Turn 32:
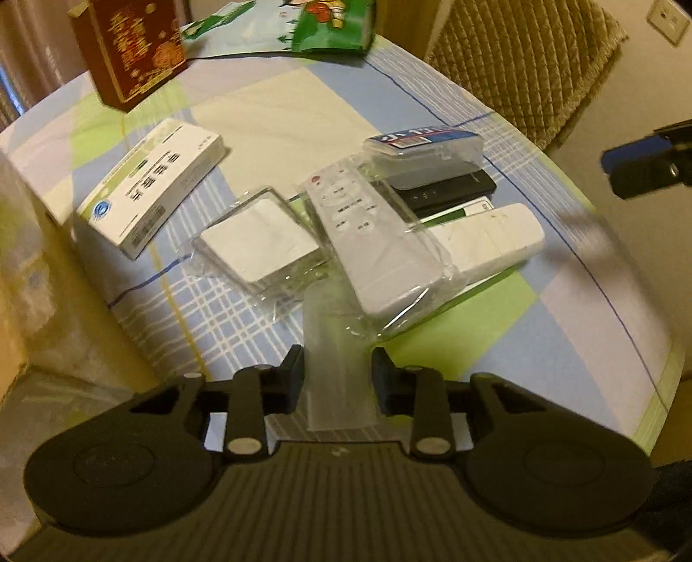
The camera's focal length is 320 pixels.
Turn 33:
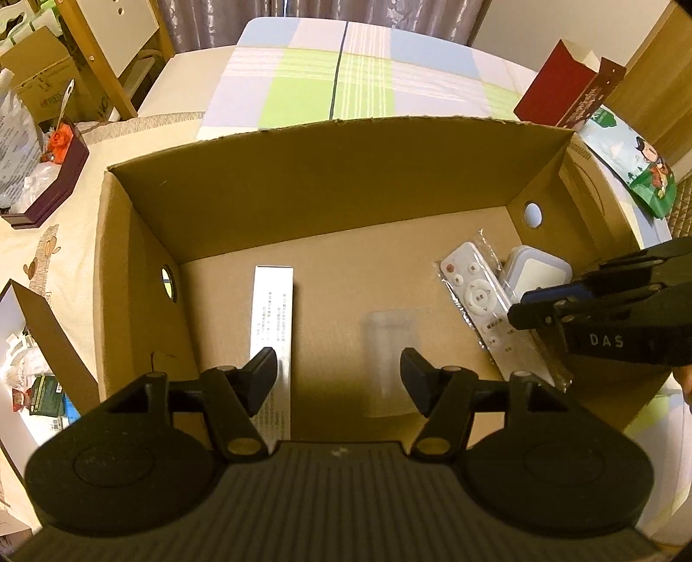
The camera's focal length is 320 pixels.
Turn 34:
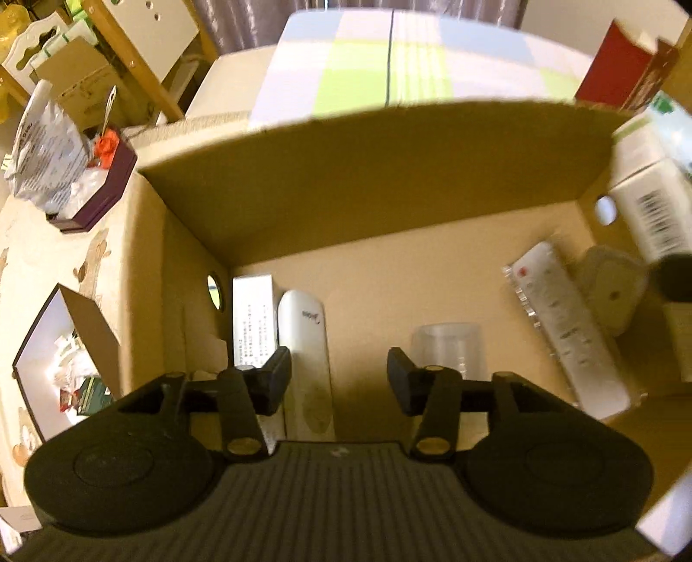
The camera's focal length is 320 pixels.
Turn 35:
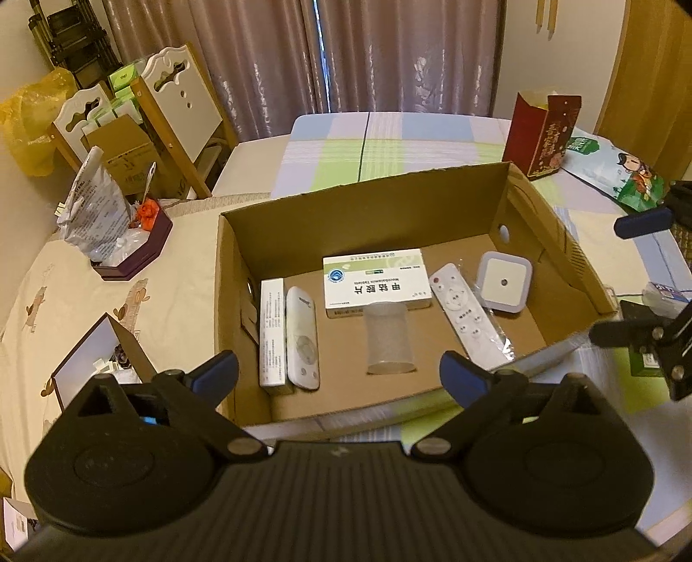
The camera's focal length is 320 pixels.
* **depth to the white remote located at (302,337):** 13 in.
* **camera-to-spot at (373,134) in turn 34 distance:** 6 in.
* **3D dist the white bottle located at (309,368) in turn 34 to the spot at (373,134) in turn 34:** 5 in.
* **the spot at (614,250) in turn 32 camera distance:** 10 in.
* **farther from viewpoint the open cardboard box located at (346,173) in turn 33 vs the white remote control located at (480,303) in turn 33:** The white remote control.
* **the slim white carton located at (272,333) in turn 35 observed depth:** 13 in.
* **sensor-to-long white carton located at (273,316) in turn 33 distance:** 8 in.
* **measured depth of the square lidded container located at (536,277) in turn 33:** 9 in.
